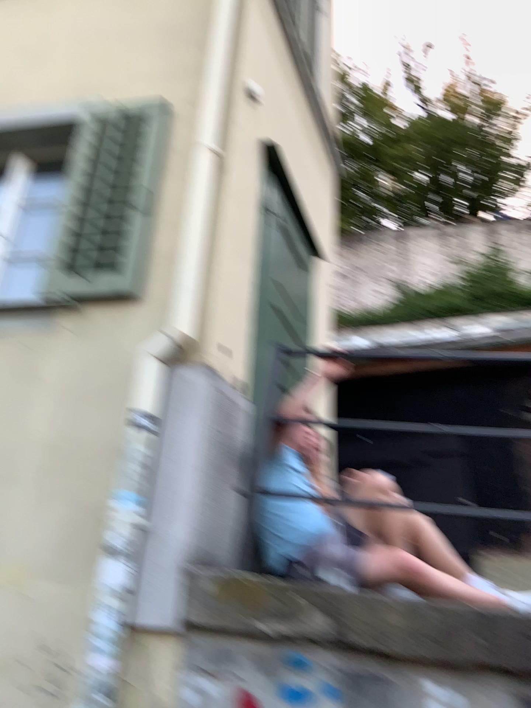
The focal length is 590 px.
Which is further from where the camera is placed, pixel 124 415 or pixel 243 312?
pixel 243 312

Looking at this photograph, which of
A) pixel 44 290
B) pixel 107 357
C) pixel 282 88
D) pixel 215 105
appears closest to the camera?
pixel 107 357

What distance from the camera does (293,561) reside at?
2441 millimetres

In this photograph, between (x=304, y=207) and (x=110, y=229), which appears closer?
(x=110, y=229)

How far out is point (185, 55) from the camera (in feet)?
11.3

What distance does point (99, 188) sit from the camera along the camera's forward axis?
2.97 m

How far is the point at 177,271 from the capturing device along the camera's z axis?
2689mm

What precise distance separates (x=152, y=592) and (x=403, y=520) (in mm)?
1241

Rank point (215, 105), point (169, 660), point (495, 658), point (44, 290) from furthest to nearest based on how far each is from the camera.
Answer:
point (215, 105) > point (44, 290) > point (169, 660) > point (495, 658)

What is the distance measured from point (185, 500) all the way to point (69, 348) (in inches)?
36.6

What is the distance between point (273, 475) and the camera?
102 inches

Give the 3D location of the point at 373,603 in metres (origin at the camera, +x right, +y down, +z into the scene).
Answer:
(0.35, 0.81, 1.87)

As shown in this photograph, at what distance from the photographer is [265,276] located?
316cm

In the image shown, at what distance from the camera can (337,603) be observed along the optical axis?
74.4 inches

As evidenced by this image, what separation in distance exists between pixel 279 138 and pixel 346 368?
1.85m

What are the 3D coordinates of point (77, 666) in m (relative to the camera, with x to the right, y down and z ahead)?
(-0.64, 1.09, 2.01)

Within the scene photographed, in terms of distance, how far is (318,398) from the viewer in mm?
2494

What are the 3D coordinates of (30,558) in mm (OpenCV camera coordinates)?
(-880, 798, 2217)

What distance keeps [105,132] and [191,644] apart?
2562mm

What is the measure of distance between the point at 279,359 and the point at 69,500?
1.03m

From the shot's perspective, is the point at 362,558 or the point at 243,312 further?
the point at 243,312

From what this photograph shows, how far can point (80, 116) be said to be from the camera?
335 cm

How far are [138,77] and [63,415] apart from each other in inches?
81.8
